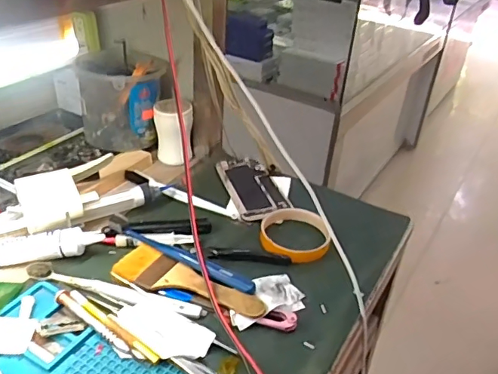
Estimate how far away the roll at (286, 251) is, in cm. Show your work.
Edges: (259, 236), (330, 236)
Real span across the view ≈ 8.3 cm
Apparent span = 330 - 259 = 71 px
Focal length ≈ 490 px
Depth = focal length × real span / apparent span = 490 × 8.3 / 71 = 57.3 cm
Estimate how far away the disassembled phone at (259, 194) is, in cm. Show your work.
Edges: (220, 178), (291, 178)
Real span across the view ≈ 9.7 cm
Apparent span = 291 - 220 = 71 px
Depth = focal length × real span / apparent span = 490 × 9.7 / 71 = 66.9 cm
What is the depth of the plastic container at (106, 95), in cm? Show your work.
Edges: (119, 46), (119, 152)
Real span across the view ≈ 15.4 cm
Apparent span = 152 - 46 = 106 px
Depth = focal length × real span / apparent span = 490 × 15.4 / 106 = 71.2 cm
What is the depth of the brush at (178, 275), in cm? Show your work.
Edges: (115, 263), (266, 310)
Real span across the view ≈ 16.0 cm
Apparent span = √((266 - 115)² + (310 - 263)²) = 158 px
Depth = focal length × real span / apparent span = 490 × 16.0 / 158 = 49.6 cm
